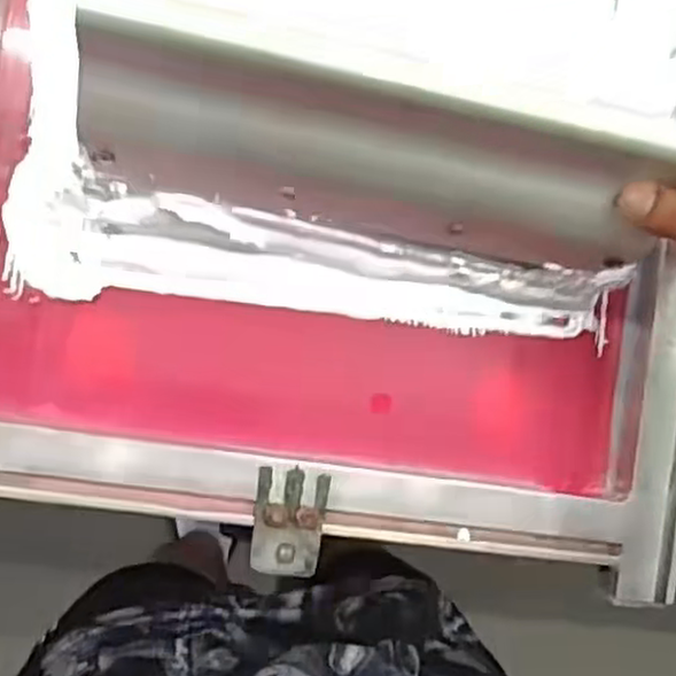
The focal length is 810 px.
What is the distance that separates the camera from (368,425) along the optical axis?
48.5 cm

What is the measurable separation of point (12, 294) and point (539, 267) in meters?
0.30

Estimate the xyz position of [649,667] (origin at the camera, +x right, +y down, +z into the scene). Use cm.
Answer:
(37.6, 39.8, 98.2)

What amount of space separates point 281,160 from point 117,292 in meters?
0.12

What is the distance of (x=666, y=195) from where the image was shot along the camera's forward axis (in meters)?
0.40

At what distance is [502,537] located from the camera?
47.8 centimetres

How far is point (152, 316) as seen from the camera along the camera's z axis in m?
0.47

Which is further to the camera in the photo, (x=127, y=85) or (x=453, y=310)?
(x=453, y=310)

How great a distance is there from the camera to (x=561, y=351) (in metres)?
0.50

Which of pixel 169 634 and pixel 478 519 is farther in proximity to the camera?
pixel 169 634

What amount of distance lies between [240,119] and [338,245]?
0.09 meters

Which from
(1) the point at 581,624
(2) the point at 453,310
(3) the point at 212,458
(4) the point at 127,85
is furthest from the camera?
(1) the point at 581,624

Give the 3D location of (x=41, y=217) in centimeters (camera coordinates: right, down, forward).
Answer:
(-16.5, -6.7, 45.0)

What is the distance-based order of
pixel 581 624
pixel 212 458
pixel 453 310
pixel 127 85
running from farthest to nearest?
1. pixel 581 624
2. pixel 453 310
3. pixel 212 458
4. pixel 127 85

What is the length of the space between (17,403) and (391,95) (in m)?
0.26

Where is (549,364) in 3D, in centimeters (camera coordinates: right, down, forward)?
(13.2, 1.6, 50.4)

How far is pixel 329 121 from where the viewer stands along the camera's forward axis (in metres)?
0.42

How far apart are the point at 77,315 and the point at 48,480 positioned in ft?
0.30

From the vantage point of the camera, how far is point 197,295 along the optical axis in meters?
0.48

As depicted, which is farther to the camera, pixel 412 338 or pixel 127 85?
pixel 412 338

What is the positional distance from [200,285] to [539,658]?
0.82 metres

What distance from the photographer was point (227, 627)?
52.4 cm

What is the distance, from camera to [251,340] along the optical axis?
0.48 m
